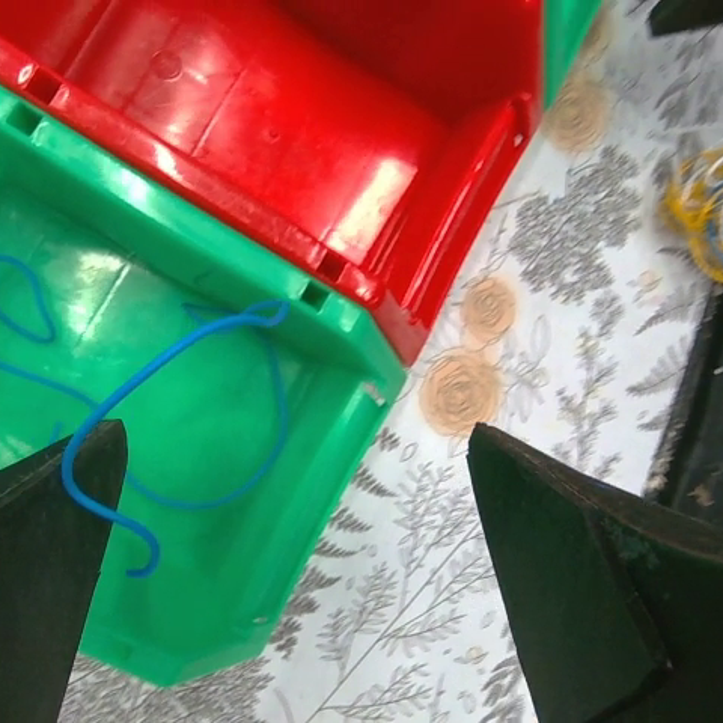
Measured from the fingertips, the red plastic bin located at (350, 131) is 158 mm away.
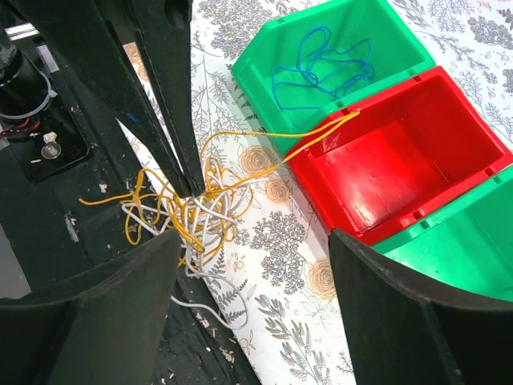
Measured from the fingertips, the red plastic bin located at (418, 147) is 307 mm away.
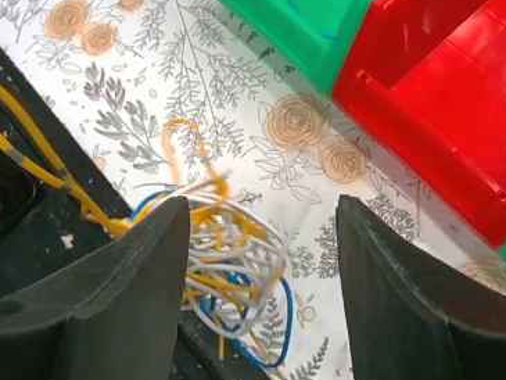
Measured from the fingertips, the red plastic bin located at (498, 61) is 232 mm away.
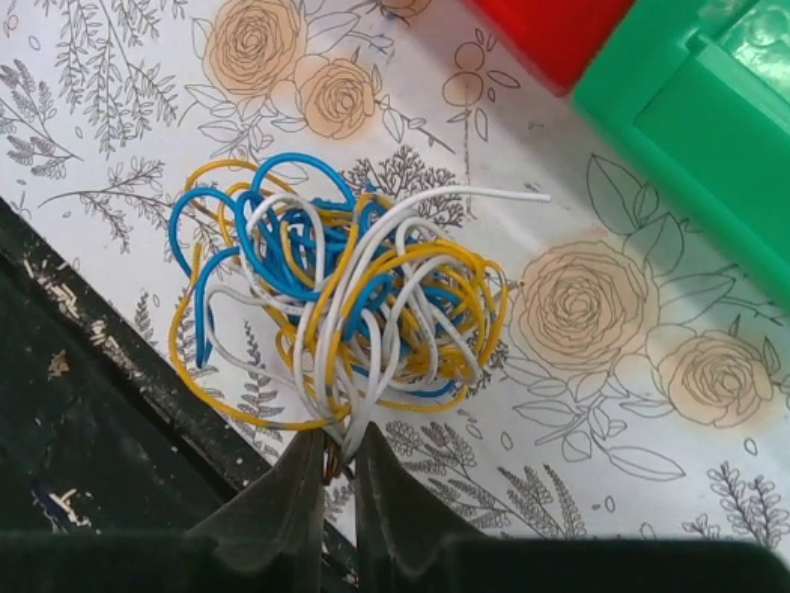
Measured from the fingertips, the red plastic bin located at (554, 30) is 108 mm away.
